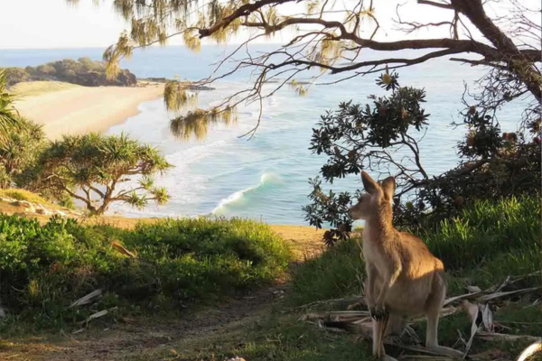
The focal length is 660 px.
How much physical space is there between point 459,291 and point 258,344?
5.32ft

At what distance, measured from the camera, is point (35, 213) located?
41.1ft

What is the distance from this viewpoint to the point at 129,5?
891 centimetres

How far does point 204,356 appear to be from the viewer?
4.76 meters

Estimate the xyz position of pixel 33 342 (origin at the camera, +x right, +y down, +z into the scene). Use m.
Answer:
(-2.20, 1.51, 6.12)

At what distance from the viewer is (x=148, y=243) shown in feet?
29.3

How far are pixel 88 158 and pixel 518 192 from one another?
11628 millimetres

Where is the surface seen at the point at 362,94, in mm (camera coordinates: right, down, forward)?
(7222, -6795, 51906)

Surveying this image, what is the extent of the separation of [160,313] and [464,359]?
4.08m

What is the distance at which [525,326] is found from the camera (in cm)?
428

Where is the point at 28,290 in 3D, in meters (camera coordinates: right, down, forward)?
(-2.55, 1.15, 6.93)

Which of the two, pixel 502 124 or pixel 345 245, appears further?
pixel 502 124

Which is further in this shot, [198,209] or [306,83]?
[198,209]

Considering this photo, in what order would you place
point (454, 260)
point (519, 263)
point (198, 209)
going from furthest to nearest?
point (198, 209) > point (454, 260) > point (519, 263)

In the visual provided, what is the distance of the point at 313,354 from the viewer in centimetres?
436

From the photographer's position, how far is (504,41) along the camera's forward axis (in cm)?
822

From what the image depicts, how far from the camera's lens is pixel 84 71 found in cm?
7388

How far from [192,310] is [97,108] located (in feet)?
139

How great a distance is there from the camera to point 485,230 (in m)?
6.62

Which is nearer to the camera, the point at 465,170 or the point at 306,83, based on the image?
the point at 465,170

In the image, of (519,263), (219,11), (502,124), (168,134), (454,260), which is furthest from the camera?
(168,134)

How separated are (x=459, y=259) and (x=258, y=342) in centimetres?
227

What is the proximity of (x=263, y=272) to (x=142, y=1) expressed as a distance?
13.1 feet
